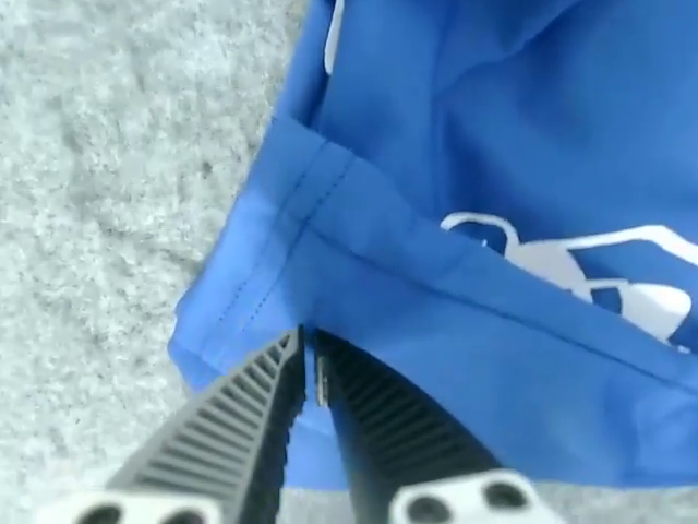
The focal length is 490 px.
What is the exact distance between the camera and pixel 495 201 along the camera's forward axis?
148mm

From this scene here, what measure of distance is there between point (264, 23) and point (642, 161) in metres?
0.11

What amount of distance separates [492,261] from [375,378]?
5.1 cm

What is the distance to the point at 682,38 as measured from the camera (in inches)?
5.02

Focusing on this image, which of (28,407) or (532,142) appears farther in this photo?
(28,407)

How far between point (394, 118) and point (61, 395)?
0.15m

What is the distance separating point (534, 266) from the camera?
0.505ft

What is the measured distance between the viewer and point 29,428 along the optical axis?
178 millimetres

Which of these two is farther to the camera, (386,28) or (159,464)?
(386,28)

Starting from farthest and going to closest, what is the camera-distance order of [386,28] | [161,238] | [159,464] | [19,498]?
[19,498] → [161,238] → [386,28] → [159,464]

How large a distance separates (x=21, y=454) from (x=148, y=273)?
0.10 m

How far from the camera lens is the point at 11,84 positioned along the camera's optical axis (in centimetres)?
13.1

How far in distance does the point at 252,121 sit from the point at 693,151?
0.409 feet

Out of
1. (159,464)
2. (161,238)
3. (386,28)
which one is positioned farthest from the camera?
(161,238)

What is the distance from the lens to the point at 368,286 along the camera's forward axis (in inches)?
5.64

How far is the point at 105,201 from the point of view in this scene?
0.475 feet

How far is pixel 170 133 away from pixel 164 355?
7.4 centimetres

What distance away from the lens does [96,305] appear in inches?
6.25

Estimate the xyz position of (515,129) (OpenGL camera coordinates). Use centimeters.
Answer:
(4.7, 3.8, -13.9)

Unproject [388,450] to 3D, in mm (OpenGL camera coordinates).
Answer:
(8, -34, -91)

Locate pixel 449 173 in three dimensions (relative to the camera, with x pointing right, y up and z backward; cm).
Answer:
(3.0, 2.7, -14.5)

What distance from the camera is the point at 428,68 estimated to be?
5.17 inches

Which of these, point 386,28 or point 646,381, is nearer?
point 386,28
